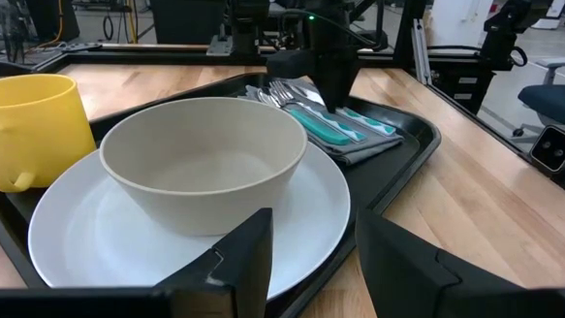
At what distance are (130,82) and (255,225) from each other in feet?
1.94

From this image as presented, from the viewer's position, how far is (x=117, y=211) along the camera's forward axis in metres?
0.28

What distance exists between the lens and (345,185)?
28.8cm

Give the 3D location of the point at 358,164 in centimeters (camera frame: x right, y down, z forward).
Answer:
(8.9, 0.6, 37.0)

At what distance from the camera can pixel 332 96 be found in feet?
1.46

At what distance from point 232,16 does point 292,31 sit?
0.836 ft

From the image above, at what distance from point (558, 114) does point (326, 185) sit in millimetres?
2279

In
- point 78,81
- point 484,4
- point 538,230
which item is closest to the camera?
point 538,230

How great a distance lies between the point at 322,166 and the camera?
1.073 feet

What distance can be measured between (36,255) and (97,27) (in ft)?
14.02

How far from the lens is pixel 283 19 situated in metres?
0.44

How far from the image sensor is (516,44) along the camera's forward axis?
0.76 meters

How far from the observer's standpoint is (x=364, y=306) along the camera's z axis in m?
0.22

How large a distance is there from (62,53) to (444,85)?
34.21 inches

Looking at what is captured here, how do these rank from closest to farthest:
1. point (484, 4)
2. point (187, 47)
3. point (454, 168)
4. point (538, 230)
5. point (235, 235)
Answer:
1. point (235, 235)
2. point (538, 230)
3. point (454, 168)
4. point (187, 47)
5. point (484, 4)

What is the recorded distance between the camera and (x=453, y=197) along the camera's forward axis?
0.33 m

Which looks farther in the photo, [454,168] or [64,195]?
[454,168]

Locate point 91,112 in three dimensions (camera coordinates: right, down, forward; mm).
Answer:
(-288, -69, 476)

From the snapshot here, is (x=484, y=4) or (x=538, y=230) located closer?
(x=538, y=230)

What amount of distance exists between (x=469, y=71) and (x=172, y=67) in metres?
0.70

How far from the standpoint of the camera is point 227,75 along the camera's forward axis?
2.134 ft

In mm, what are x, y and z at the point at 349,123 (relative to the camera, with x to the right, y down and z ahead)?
(94, -49, 442)

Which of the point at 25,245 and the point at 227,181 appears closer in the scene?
the point at 25,245
